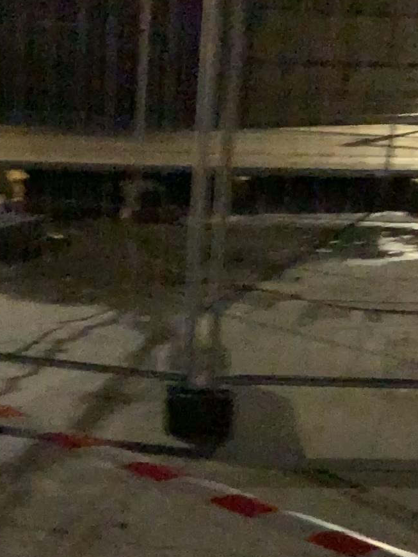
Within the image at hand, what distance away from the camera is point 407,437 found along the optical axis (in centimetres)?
355

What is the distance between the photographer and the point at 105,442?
336 centimetres

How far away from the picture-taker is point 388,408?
3.74 m

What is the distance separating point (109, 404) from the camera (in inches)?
145

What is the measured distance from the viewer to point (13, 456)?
3.22m

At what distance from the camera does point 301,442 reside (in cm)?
350
